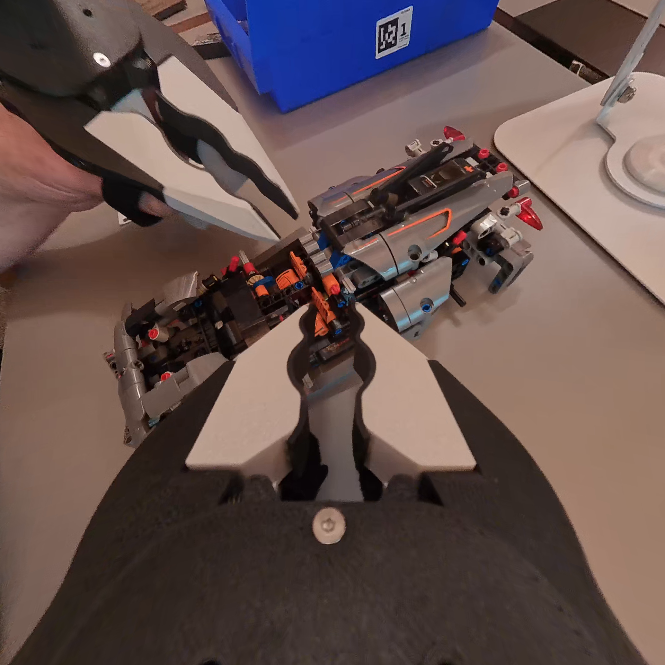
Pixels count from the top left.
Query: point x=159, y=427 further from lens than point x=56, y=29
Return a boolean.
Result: false
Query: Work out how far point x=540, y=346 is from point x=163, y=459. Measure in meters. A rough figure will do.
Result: It's about 0.21 m.
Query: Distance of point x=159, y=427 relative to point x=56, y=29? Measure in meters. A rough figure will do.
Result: About 0.19 m.
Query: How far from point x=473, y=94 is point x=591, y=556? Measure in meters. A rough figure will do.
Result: I'd say 0.38 m.
